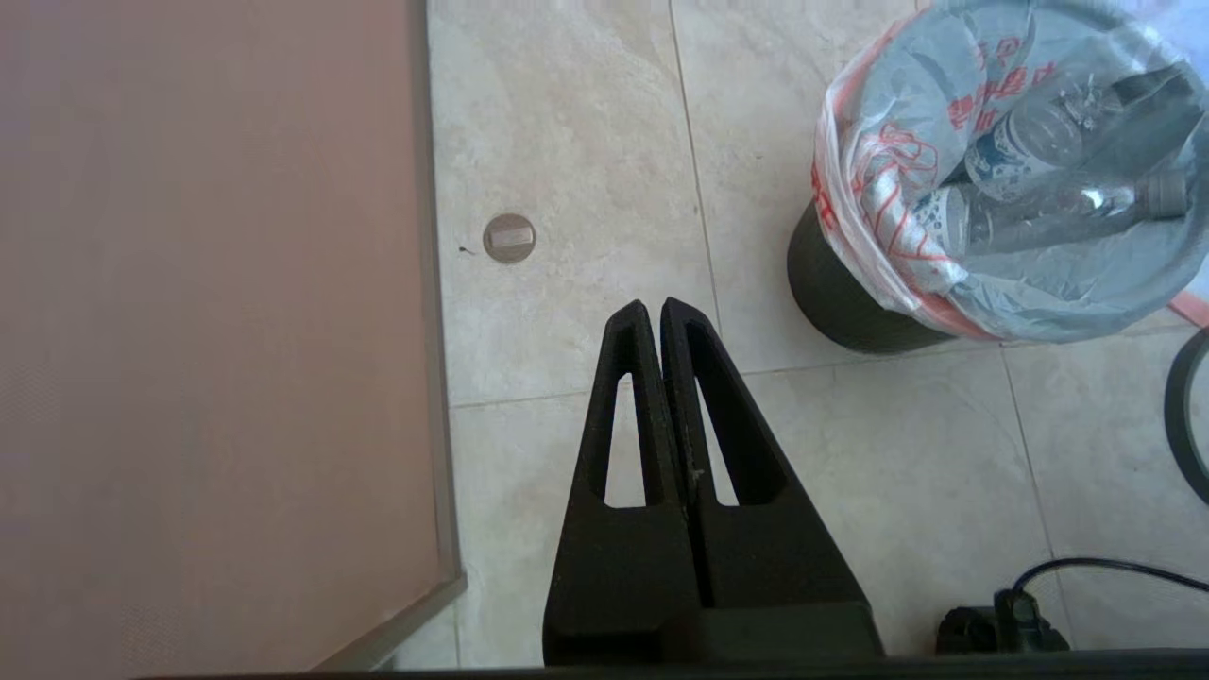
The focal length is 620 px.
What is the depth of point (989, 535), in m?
0.63
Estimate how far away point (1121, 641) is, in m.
0.62
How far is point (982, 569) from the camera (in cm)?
62.4
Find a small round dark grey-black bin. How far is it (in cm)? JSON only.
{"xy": [871, 329], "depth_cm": 57.9}
